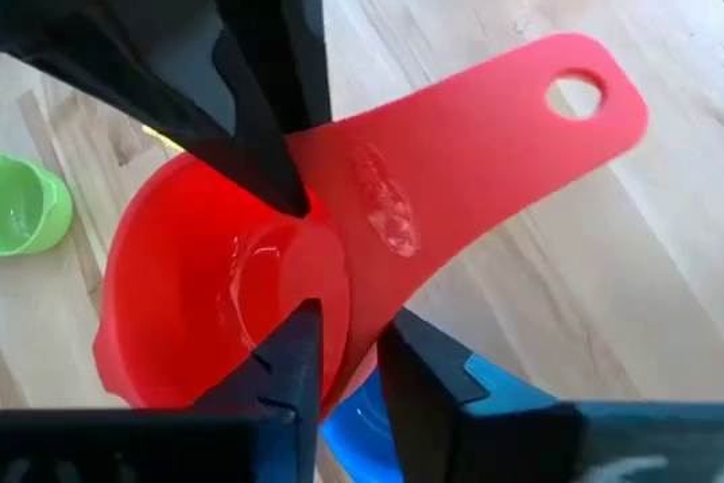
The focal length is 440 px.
tool-frame planar end effector move to the red cup at (219, 262) (mm; positive means right and up): (-40, 1)
measured depth of the red cup at (219, 262) (mm): 139
measured fingertip distance to the green cup at (3, 219) (mm): 309
